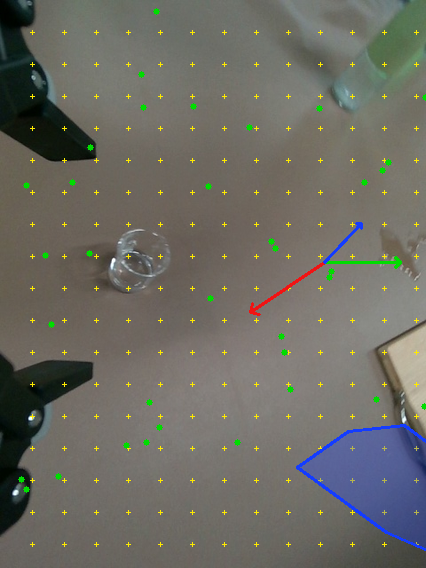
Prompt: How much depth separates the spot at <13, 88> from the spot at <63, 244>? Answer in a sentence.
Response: How much farther the spot at <63, 244> is than the spot at <13, 88> from the camera: 243 millimeters.

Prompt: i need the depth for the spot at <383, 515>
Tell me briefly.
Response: The spot at <383, 515> is at a depth of 409 millimeters.

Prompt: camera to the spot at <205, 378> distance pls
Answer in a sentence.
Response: Along the camera's viewing axis, the spot at <205, 378> is 362 millimeters out.

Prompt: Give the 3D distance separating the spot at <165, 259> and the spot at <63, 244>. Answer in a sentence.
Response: As the crow flies, the spot at <165, 259> to the spot at <63, 244> is 106 millimeters.

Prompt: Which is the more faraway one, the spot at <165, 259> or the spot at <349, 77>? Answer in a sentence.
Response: Measured from the camera, the farther of the spot at <165, 259> and the spot at <349, 77> is the spot at <349, 77>.

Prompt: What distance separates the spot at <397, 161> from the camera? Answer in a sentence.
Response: From where the picture was taken, the spot at <397, 161> is about 681 millimeters away.

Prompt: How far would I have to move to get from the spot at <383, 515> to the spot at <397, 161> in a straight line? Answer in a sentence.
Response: The direct distance between the spot at <383, 515> and the spot at <397, 161> works out to 614 millimeters.

